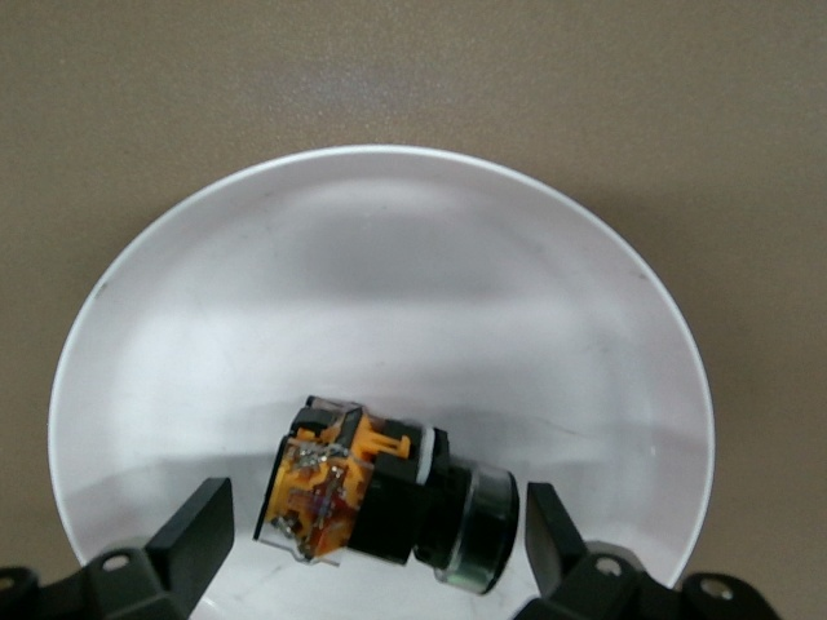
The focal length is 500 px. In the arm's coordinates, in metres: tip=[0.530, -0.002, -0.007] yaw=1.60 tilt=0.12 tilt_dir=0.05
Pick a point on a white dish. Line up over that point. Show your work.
White dish: pixel (427, 284)
Where the gripper would land: (383, 493)
Gap right in the image ≈ 0.015 m
Gap up in the image ≈ 0.070 m
Image right, in the arm's axes = (cos(yaw), sin(yaw)) = (cos(1.60), sin(1.60)) = (-0.029, 1.000)
Image up, in the arm's axes = (-sin(yaw), cos(yaw)) = (-1.000, -0.029)
Move = gap right × image right + gap up × image up = 0.015 × (-0.029, 1.000) + 0.070 × (-1.000, -0.029) = (-0.070, 0.013) m
Target = tip + move = (0.530, -0.002) + (-0.070, 0.013) = (0.460, 0.011) m
Distance to move = √((-0.070)² + 0.013²) = 0.071 m
Already lined up (within 0.02 m)? 0.071 ≥ 0.02, so no
